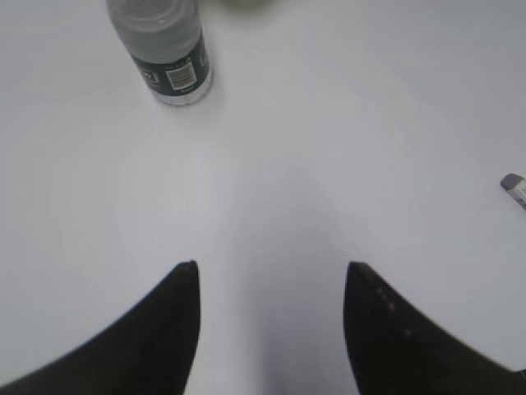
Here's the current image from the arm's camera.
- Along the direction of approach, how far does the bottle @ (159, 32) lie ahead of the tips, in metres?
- roughly 0.190 metres
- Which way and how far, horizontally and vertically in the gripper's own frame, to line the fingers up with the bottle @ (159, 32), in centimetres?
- left by 7.3 centimetres and up by 7.2 centimetres
